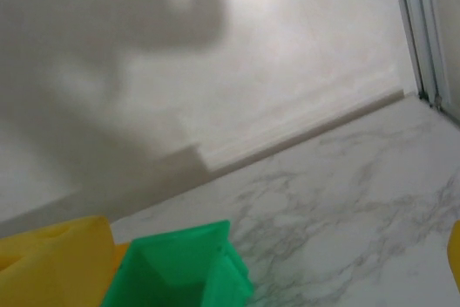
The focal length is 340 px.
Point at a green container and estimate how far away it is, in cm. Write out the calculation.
Position in the image: (188, 269)
Opposite edges: (120, 266), (245, 266)
Span in the image = 245 - 120 = 125 px
True span ~ 12.9 cm
Distance = focal length * true span / span in the image = 340 * 12.9 / 125 = 35.1 cm
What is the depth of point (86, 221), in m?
0.086
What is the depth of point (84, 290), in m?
0.083
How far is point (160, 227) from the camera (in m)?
0.505
